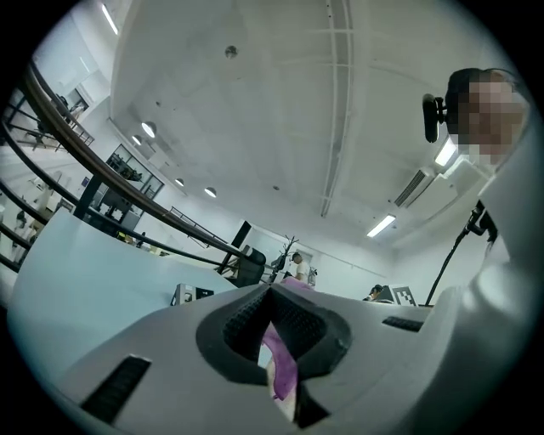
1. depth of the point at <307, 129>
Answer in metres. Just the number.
2.363
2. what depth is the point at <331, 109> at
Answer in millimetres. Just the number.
1769
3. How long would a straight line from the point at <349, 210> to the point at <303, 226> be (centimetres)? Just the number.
176.9
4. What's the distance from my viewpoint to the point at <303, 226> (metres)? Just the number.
4.804
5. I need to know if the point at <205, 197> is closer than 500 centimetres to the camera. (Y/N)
N
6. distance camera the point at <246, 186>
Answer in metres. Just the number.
5.108
